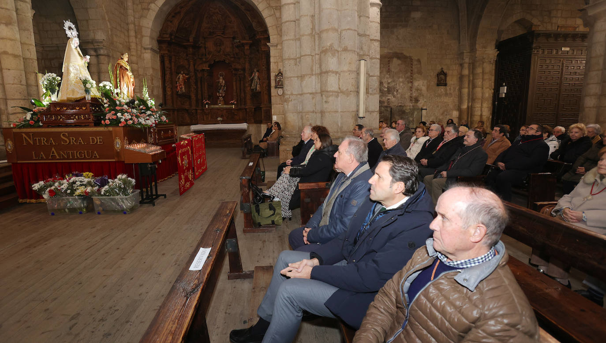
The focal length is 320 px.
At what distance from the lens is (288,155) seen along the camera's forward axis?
22.4 ft

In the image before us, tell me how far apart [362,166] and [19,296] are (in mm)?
3069

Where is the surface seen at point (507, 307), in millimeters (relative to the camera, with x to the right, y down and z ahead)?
(659, 440, 1042)

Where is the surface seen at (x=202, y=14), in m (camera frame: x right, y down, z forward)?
(-4.20, -6.56, 13.45)

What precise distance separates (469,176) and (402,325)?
3433 mm

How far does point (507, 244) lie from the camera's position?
361 centimetres

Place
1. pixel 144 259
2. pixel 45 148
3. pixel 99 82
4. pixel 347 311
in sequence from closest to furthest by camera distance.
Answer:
pixel 347 311
pixel 144 259
pixel 45 148
pixel 99 82

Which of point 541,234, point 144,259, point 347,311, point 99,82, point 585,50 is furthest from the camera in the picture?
point 585,50

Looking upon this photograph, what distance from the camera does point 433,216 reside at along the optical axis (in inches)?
70.4

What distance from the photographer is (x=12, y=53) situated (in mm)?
6543

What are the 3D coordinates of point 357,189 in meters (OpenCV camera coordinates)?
(0.41, 0.13, 2.41)

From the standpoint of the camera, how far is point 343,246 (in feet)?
6.88

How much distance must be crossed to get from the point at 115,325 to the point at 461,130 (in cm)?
714

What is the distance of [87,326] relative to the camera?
92.0 inches

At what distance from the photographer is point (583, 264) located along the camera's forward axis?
6.19ft

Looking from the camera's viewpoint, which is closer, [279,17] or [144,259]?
[144,259]

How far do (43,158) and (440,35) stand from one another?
14.0 m

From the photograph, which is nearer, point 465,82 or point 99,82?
point 99,82

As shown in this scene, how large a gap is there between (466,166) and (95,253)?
4662mm

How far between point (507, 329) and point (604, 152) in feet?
8.35

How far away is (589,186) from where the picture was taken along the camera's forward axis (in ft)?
9.26

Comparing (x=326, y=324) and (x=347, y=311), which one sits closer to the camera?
(x=347, y=311)

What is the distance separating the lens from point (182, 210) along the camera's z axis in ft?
16.3
